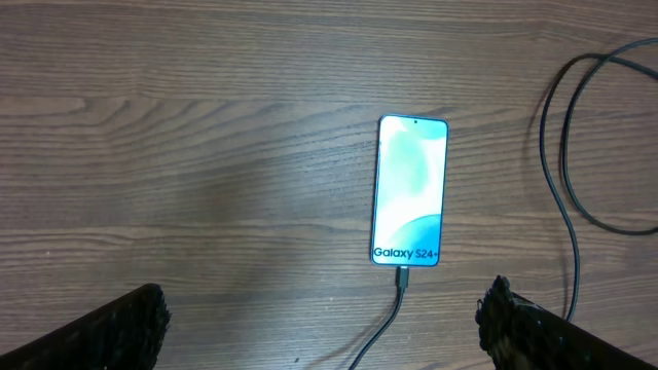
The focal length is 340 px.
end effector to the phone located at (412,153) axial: 10.3 in
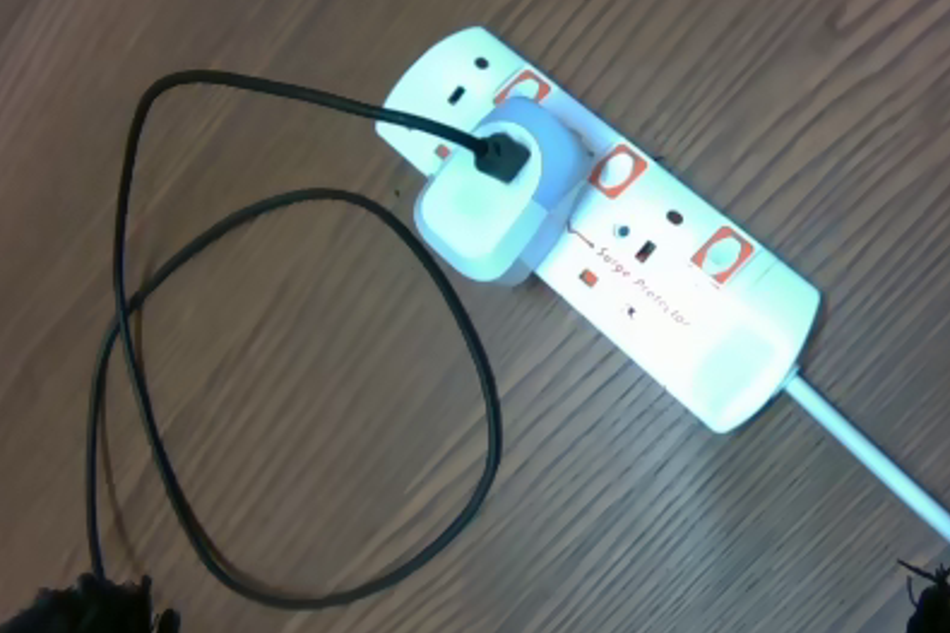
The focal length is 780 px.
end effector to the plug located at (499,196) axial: 8.4 in
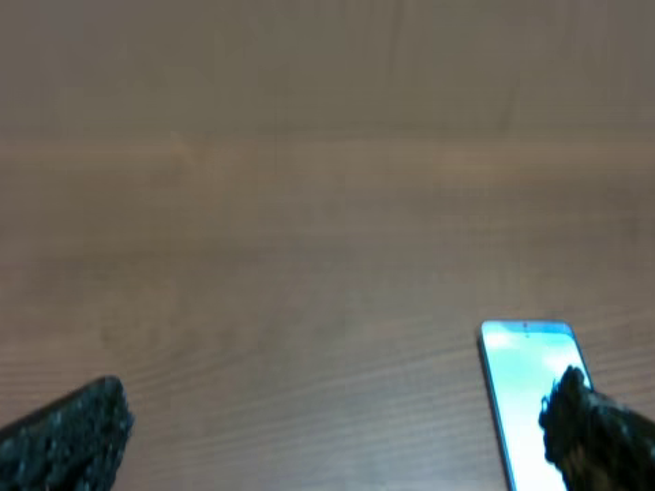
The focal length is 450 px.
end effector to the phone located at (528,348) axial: 7.9 in
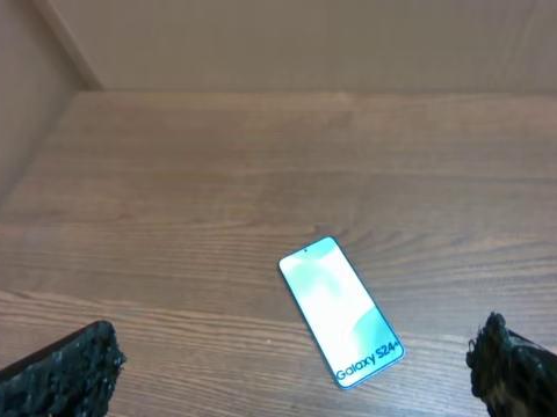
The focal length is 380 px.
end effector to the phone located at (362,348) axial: 8.2 in
